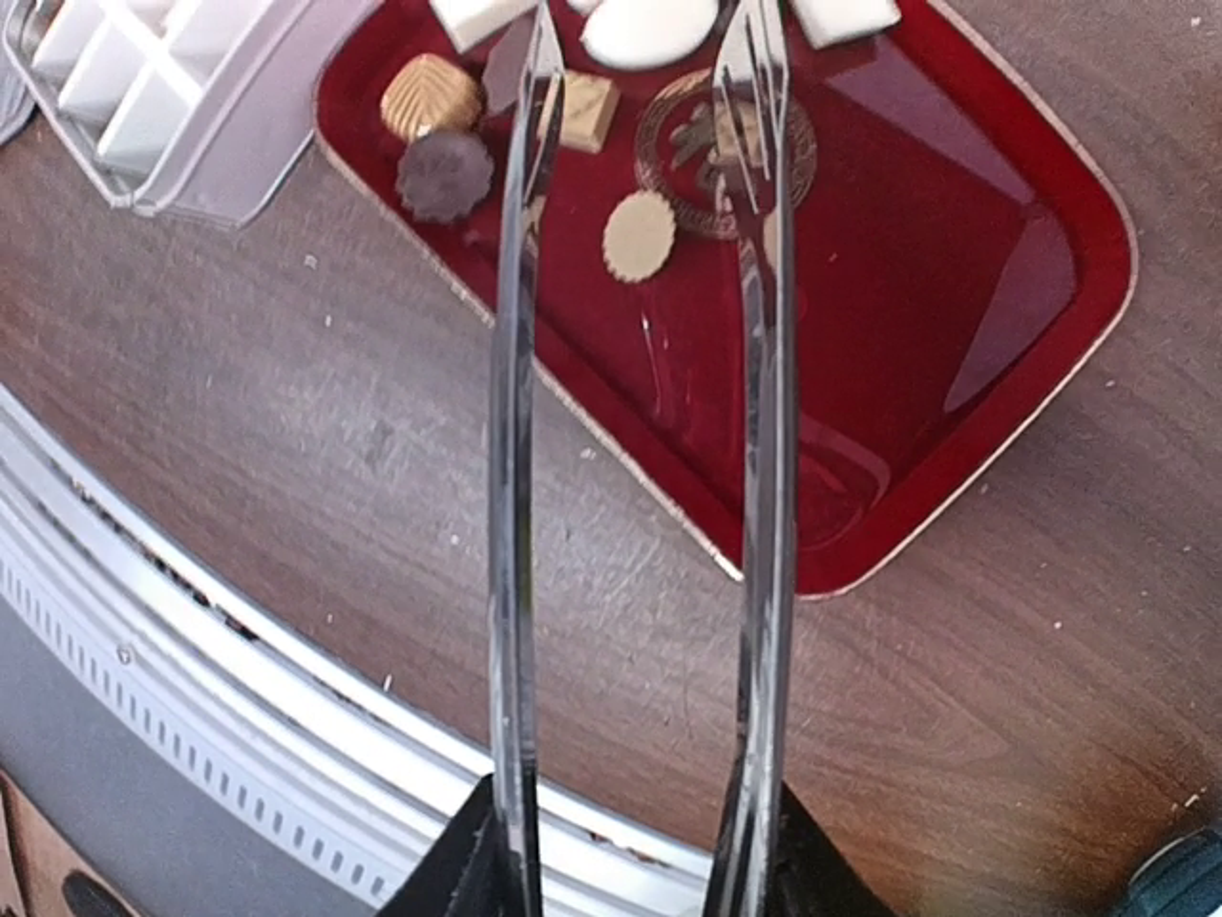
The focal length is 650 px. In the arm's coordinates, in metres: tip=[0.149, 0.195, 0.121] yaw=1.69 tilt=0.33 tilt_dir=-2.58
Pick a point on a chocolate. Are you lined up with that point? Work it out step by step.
Chocolate: pixel (447, 163)
Spot straight below the gripper: (680, 583)
Offset right in the image ≈ -0.065 m
Offset up in the image ≈ 0.132 m
Image right, in the arm's axes = (cos(yaw), sin(yaw)) = (cos(1.69), sin(1.69)) = (-0.119, 0.993)
Image up, in the arm's axes = (-sin(yaw), cos(yaw)) = (-0.993, -0.119)
Move = offset right × image right + offset up × image up = -0.065 × (-0.119, 0.993) + 0.132 × (-0.993, -0.119) = (-0.123, -0.080) m
Target = tip + move = (0.149, 0.195) + (-0.123, -0.080) = (0.026, 0.115) m
Distance to move = √((-0.123)² + (-0.080)²) = 0.147 m
Lined up (within 0.02 m)? 0.147 ≥ 0.02, so no
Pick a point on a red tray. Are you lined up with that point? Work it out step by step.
Red tray: pixel (965, 247)
Spot straight below the gripper: (680, 583)
Offset right in the image ≈ 0.091 m
Offset up in the image ≈ 0.106 m
Image right, in the arm's axes = (cos(yaw), sin(yaw)) = (cos(1.69), sin(1.69)) = (-0.119, 0.993)
Image up, in the arm's axes = (-sin(yaw), cos(yaw)) = (-0.993, -0.119)
Move = offset right × image right + offset up × image up = 0.091 × (-0.119, 0.993) + 0.106 × (-0.993, -0.119) = (-0.116, 0.078) m
Target = tip + move = (0.149, 0.195) + (-0.116, 0.078) = (0.033, 0.273) m
Distance to move = √((-0.116)² + 0.078²) = 0.140 m
Lined up (within 0.02 m)? 0.140 ≥ 0.02, so no
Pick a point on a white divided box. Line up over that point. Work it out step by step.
White divided box: pixel (180, 100)
Spot straight below the gripper: (680, 583)
Offset right in the image ≈ -0.156 m
Offset up in the image ≈ 0.167 m
Image right, in the arm's axes = (cos(yaw), sin(yaw)) = (cos(1.69), sin(1.69)) = (-0.119, 0.993)
Image up, in the arm's axes = (-sin(yaw), cos(yaw)) = (-0.993, -0.119)
Move = offset right × image right + offset up × image up = -0.156 × (-0.119, 0.993) + 0.167 × (-0.993, -0.119) = (-0.147, -0.175) m
Target = tip + move = (0.149, 0.195) + (-0.147, -0.175) = (0.002, 0.020) m
Distance to move = √((-0.147)² + (-0.175)²) = 0.229 m
Lined up to begin with (within 0.02 m)? 0.229 ≥ 0.02, so no
